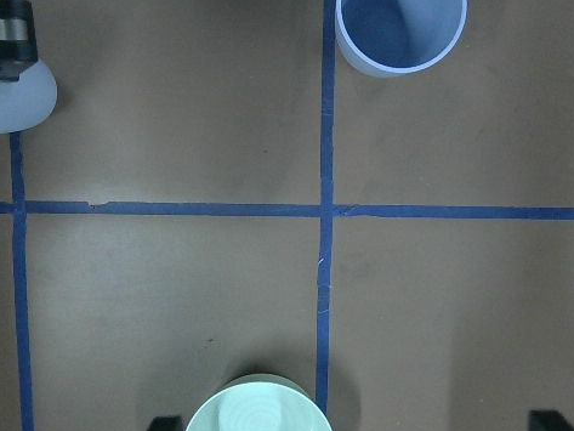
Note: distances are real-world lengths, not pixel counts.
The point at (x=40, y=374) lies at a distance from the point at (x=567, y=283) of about 44.4 centimetres.
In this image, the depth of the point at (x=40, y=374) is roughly 47.4 centimetres.
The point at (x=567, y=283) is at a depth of 46.1 centimetres.
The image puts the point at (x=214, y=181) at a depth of 45.3 centimetres.
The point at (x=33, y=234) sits 46.0 centimetres from the camera.
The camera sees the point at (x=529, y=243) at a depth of 45.7 centimetres.
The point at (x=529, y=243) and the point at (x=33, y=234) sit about 40.3 centimetres from each other.
